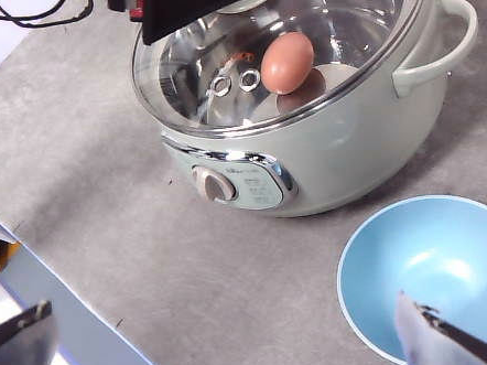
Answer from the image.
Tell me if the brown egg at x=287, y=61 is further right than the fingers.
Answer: yes
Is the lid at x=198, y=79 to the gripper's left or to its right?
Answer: The lid at x=198, y=79? left.
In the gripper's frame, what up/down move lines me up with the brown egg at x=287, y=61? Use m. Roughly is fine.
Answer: It's 0.04 m up.
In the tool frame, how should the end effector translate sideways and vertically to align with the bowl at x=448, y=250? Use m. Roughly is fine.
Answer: It's 0.16 m right and 0.08 m down in the gripper's frame.
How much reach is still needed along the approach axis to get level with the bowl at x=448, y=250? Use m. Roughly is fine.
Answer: Approx. 0.21 m.
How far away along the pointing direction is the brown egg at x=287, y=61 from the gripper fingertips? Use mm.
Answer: 327 mm from the fingertips.
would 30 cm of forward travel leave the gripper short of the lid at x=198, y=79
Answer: yes
